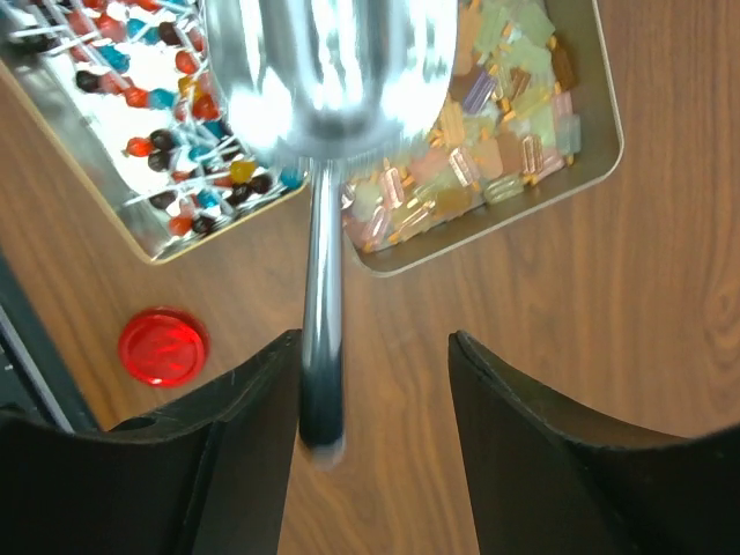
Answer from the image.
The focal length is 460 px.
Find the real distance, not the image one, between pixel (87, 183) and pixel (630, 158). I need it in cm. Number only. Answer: 37.4
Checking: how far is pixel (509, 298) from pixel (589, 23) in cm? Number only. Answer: 20.0
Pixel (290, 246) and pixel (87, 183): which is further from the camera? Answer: pixel (290, 246)
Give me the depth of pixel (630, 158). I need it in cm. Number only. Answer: 34.5
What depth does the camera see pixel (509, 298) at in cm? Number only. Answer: 37.6
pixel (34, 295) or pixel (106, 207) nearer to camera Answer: pixel (106, 207)
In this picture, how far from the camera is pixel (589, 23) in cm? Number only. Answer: 26.5
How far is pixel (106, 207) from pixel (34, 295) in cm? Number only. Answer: 11.6
